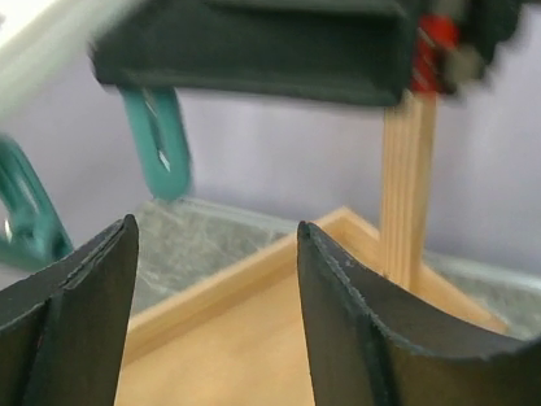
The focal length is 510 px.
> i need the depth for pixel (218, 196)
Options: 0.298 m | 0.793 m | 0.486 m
0.793 m
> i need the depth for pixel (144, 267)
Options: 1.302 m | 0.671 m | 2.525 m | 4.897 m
0.671 m
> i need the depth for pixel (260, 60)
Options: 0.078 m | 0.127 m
0.127 m
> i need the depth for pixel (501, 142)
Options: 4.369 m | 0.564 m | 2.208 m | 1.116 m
0.564 m
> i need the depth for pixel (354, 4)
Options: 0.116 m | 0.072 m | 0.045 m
0.116 m
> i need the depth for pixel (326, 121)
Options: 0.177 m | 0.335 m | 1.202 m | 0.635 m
0.635 m
